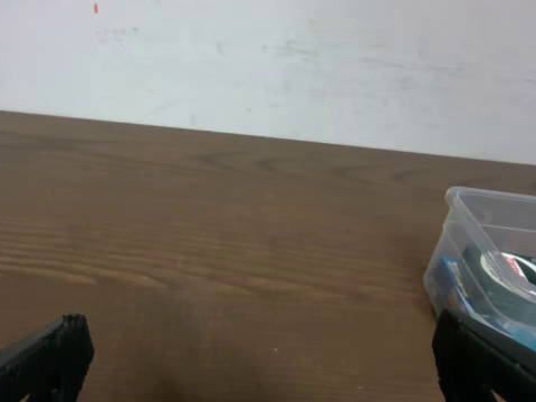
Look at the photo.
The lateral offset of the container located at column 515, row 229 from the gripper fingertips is ten inches right.
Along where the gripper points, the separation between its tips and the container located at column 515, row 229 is nine inches.
